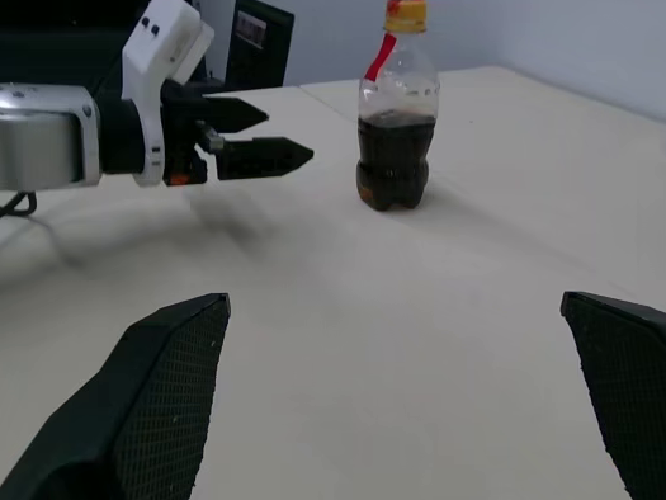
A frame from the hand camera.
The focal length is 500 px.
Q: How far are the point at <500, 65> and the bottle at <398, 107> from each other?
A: My estimate is 62.8 centimetres.
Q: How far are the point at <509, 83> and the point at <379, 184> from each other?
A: My estimate is 49.1 centimetres.
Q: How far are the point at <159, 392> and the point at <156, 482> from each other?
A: My estimate is 1.2 centimetres.
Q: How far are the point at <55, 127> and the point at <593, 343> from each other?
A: My estimate is 29.7 centimetres.
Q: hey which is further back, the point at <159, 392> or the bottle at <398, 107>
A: Probably the bottle at <398, 107>.
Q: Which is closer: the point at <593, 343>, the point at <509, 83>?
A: The point at <593, 343> sits closer.
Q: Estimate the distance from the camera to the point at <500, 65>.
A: It's about 90.2 centimetres away.
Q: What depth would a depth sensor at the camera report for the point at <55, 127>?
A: The depth is 28.7 centimetres.
